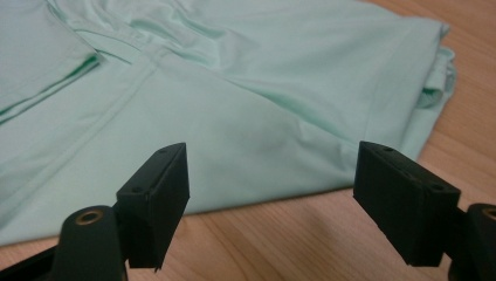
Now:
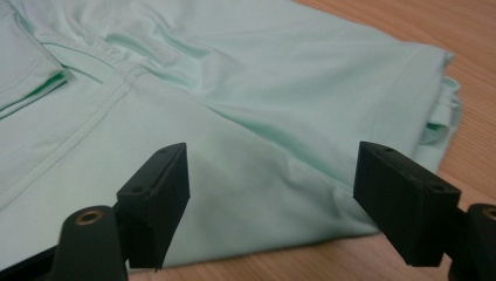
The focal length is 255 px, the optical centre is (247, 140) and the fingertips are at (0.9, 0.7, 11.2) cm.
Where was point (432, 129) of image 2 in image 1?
[428, 94]
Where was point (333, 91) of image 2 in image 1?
[339, 65]
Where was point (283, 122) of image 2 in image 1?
[295, 93]
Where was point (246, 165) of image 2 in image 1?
[263, 130]
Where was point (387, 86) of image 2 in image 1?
[388, 57]
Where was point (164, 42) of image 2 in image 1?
[183, 26]
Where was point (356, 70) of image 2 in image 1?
[359, 45]
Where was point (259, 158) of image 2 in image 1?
[274, 122]
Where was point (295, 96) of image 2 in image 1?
[305, 71]
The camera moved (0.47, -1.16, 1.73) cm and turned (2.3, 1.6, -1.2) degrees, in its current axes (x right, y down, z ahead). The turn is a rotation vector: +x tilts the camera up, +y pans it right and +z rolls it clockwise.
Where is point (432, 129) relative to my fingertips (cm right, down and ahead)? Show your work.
In image 1: (428, 94)
Lens distortion: small
With the camera's turn undone = (428, 94) rotated by (-2.3, -1.6, 1.2) degrees = (417, 109)
Parallax in y = 109 − 129 = -20 px
Pixels from centre = 109 − 140 = -31 px
Depth = (focal length × move down − pixels from centre × move ahead) ÷ parallax = (255 × (-1.16) − (-31) × 1.73) ÷ (-20) = (-295.8 − (-53.63)) ÷ (-20) = -242.17 ÷ (-20) = 12.1 cm
Right of the camera = (x − centre x) × depth ÷ focal length = (432 − 247) × 12.1 ÷ 255 = 8.8 cm
Down from the camera = (y − centre y) × depth ÷ focal length = (129 − 140) × 12.1 ÷ 255 = -0.5 cm
Offset = (right, down, depth) − fingertips = (8.8, -0.5, 12.1) − (0.9, 0.7, 11.2) = (7.9, -1.2, 0.9) cm
Is that point where the fingertips would close? no
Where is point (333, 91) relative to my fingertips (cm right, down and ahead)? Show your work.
In image 1: (339, 65)
Lens distortion: small
With the camera's turn undone = (339, 65) rotated by (-2.3, -1.6, 1.2) degrees = (332, 78)
Parallax in y = 78 − 91 = -13 px
Pixels from centre = 78 − 140 = -62 px
Depth = (focal length × move down − pixels from centre × move ahead) ÷ parallax = (255 × (-1.16) − (-62) × 1.73) ÷ (-13) = (-295.8 − (-107.26)) ÷ (-13) = -188.54 ÷ (-13) = 14.5 cm
Right of the camera = (x − centre x) × depth ÷ focal length = (333 − 247) × 14.5 ÷ 255 = 4.9 cm
Down from the camera = (y − centre y) × depth ÷ focal length = (91 − 140) × 14.5 ÷ 255 = -2.8 cm
Offset = (right, down, depth) − fingertips = (4.9, -2.8, 14.5) − (0.9, 0.7, 11.2) = (4.0, -3.5, 3.3) cm
Is that point where the fingertips would close? no
